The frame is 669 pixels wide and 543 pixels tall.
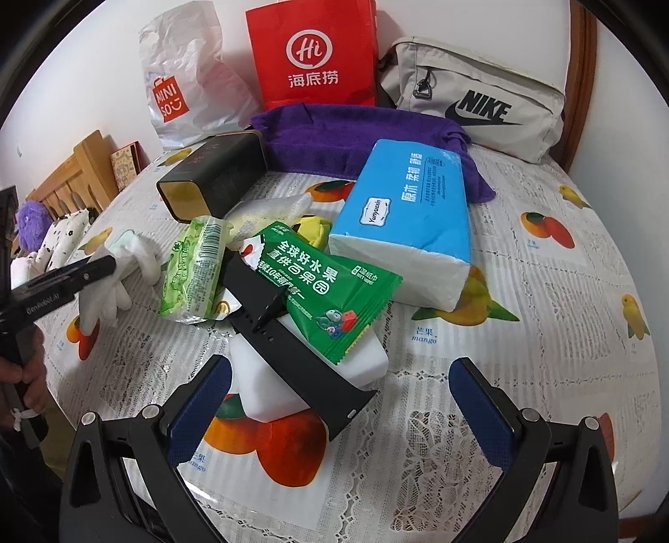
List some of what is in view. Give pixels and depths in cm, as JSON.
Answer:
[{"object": "sponge", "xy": [261, 383], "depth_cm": 12.2}, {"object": "tissue pack", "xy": [402, 217], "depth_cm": 15.2}, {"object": "strap", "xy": [293, 347], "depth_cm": 13.1}]

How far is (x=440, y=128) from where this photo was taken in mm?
345

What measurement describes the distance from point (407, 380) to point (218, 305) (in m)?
0.133

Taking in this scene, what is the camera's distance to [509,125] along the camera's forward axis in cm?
30.7

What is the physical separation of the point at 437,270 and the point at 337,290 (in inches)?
2.41

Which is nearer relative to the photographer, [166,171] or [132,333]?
[132,333]

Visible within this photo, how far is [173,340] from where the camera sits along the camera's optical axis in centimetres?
17.1

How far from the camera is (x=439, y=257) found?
13.9cm

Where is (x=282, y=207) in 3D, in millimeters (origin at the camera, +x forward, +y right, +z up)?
(219, -51, 68)

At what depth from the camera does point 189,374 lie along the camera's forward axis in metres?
0.155

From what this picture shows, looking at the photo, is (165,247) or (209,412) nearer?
(209,412)

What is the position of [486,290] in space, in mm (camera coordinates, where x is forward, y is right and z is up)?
(184, 118, -5)

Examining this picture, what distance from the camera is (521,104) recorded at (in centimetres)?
27.6

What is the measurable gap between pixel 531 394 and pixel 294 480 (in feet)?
0.536

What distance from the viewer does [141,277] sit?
21.3 centimetres

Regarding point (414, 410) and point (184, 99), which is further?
point (184, 99)

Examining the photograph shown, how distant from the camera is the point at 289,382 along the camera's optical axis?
0.120 metres

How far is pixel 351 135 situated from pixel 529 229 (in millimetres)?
300
